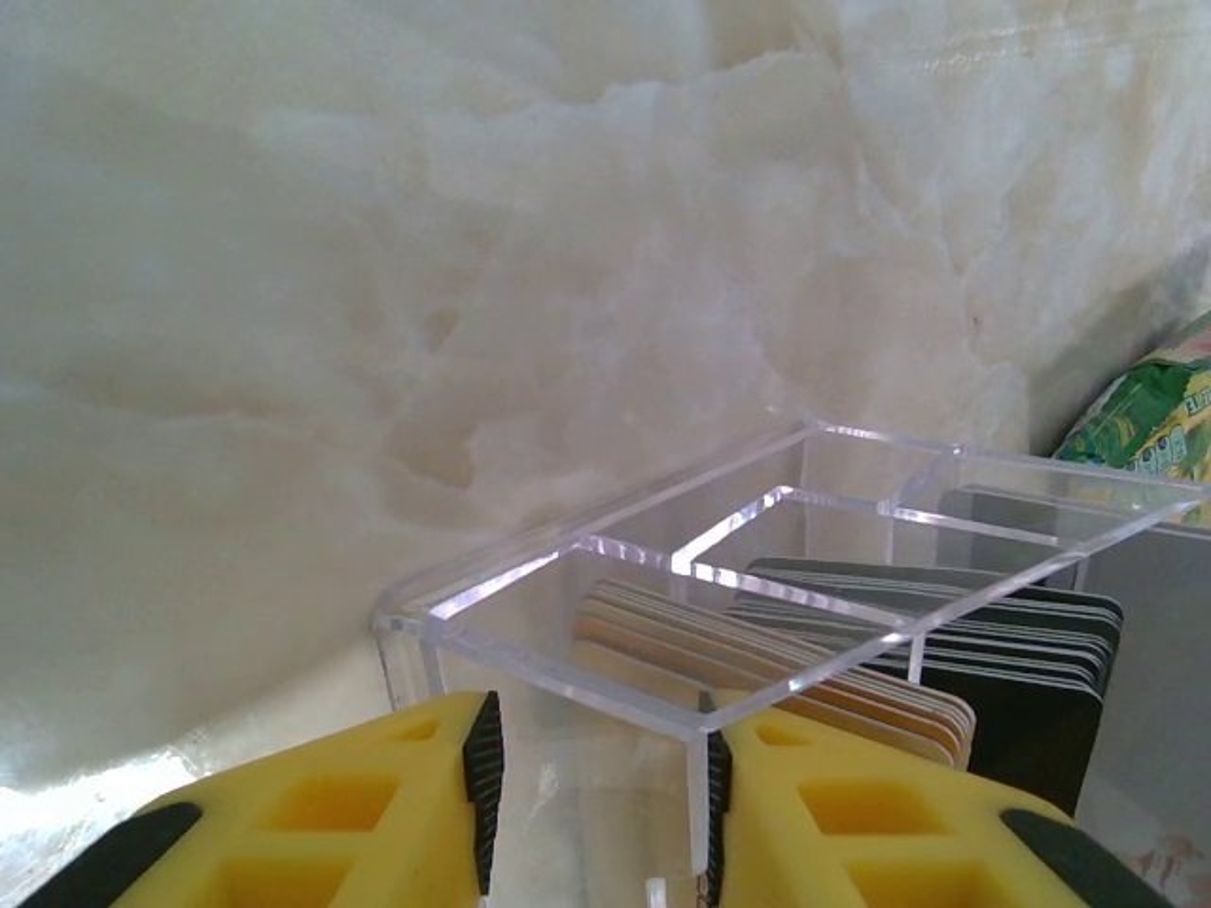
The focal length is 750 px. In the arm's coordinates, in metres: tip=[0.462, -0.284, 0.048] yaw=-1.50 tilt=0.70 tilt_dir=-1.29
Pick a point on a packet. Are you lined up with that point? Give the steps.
Packet: pixel (1145, 407)
Where the gripper would land if lowered straight down: (481, 637)
Error right in the picture: about 0.220 m
Error up in the picture: about 0.007 m
Picture right, in the arm's axes = (cos(yaw), sin(yaw)) = (cos(-1.50), sin(-1.50)) = (0.071, -0.997)
Picture up, in the arm's axes = (-sin(yaw), cos(yaw)) = (0.997, 0.071)
Move = error right * picture right + error up * picture up = 0.220 * (0.071, -0.997) + 0.007 * (0.997, 0.071) = (0.023, -0.219) m
Target = tip + move = (0.462, -0.284) + (0.023, -0.219) = (0.485, -0.503) m
Distance to move = sqrt(0.023^2 + (-0.219)^2) = 0.220 m
Lined up (within 0.02 m)? 0.220 >= 0.02, so no
